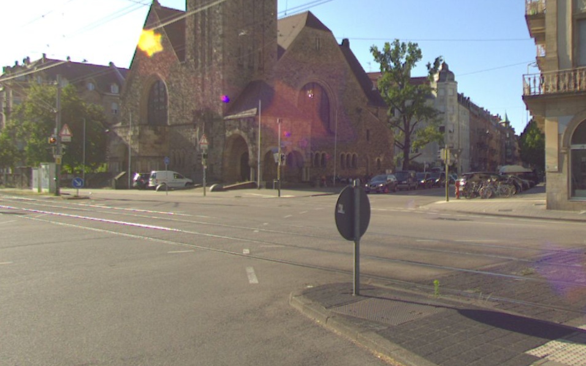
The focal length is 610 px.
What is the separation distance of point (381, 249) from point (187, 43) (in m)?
58.1

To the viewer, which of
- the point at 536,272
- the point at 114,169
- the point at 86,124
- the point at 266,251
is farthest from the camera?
the point at 86,124

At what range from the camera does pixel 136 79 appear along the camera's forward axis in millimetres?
74933

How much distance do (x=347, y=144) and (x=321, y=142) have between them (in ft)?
14.4

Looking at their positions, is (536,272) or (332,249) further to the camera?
(332,249)

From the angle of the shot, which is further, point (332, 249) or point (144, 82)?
point (144, 82)

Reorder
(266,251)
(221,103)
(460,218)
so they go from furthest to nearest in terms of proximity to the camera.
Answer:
1. (221,103)
2. (460,218)
3. (266,251)

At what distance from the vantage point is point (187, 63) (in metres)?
66.3

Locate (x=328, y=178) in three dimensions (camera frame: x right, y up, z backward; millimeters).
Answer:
(4340, 545, -73604)

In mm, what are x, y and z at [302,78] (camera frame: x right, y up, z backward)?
(1143, 11843, -70748)

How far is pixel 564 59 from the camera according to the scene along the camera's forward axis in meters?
24.0

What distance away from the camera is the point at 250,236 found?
48.1ft

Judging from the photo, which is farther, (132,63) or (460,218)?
(132,63)

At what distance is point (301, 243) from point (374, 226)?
526 centimetres

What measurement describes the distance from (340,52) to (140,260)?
217 ft

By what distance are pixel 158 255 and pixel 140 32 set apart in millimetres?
66671

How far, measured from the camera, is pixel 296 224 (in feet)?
62.0

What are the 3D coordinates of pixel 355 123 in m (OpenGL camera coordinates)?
(7.90, 7.25, -76.63)

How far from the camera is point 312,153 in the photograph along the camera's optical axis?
72.1m

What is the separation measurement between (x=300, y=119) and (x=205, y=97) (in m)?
10.2

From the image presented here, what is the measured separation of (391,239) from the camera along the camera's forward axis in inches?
564

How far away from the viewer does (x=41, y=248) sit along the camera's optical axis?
42.6 feet

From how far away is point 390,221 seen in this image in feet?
69.7
